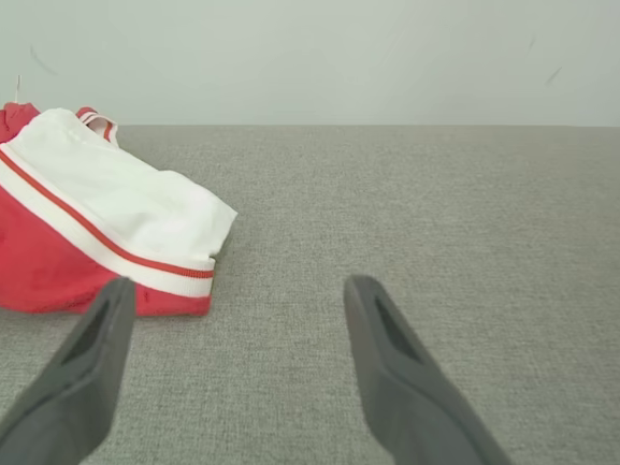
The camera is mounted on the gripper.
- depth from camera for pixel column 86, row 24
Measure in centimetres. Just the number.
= 57.4
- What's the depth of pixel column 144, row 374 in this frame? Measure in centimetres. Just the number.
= 21.3
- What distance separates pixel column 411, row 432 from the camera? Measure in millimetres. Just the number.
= 81
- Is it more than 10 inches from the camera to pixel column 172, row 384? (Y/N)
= N
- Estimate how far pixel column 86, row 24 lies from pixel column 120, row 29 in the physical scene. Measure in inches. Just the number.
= 1.5
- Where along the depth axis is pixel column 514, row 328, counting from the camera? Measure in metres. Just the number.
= 0.244
